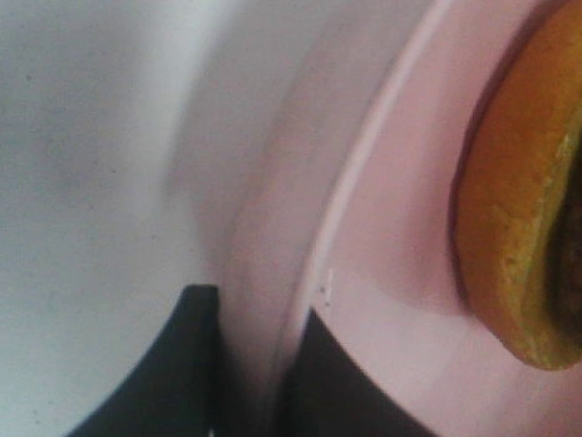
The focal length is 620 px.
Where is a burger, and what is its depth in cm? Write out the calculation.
Pixel: (522, 204)
Endpoints: (545, 19), (545, 369)
Size in pixels = 369 − 19 = 350 px
Physical size ≈ 7.9 cm
Depth = focal length × physical size / size in pixels = 620 × 7.9 / 350 = 14.0 cm
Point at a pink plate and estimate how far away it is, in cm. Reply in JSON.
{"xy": [389, 268], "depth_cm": 14.3}
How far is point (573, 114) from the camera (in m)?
0.132
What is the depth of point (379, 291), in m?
0.142
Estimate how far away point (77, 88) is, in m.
0.146
